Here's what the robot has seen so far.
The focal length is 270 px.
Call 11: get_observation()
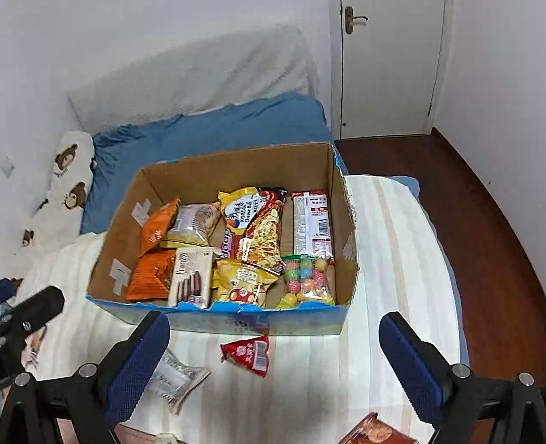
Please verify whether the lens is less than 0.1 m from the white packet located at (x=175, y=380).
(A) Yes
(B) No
(B) No
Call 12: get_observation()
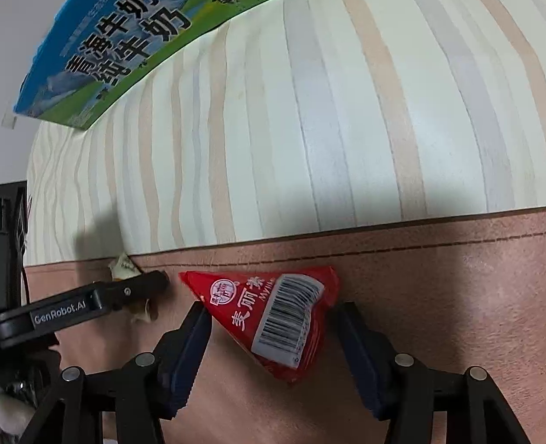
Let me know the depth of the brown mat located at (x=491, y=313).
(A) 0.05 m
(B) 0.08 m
(B) 0.08 m
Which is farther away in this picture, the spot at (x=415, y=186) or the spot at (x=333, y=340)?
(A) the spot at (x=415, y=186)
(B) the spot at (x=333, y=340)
(B) the spot at (x=333, y=340)
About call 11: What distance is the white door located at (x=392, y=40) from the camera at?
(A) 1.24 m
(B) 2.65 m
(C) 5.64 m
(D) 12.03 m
(A) 1.24 m
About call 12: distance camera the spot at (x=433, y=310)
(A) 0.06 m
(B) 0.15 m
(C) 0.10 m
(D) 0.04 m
(C) 0.10 m
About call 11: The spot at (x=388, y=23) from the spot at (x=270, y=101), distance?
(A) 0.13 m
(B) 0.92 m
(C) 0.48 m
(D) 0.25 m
(B) 0.92 m
